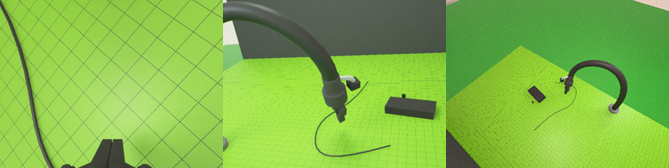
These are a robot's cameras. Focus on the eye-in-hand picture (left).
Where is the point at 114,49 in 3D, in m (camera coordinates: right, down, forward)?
(0.004, -0.040, 0.194)

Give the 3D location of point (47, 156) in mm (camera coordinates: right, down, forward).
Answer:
(-78, 89, 198)

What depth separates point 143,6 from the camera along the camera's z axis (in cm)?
19.0

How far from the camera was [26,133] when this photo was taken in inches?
8.60

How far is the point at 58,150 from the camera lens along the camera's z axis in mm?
197

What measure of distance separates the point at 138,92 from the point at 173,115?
0.143ft

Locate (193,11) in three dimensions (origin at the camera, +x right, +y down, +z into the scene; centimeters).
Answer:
(8.5, -7.4, 16.8)

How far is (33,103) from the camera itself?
0.724ft

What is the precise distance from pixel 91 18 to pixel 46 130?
5.98 inches

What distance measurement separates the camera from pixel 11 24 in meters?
0.26

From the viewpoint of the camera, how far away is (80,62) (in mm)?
207

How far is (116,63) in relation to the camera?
7.46 inches

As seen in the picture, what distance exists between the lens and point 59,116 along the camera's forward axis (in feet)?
0.67

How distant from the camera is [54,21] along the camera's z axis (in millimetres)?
234

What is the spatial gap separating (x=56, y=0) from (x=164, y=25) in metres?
0.15
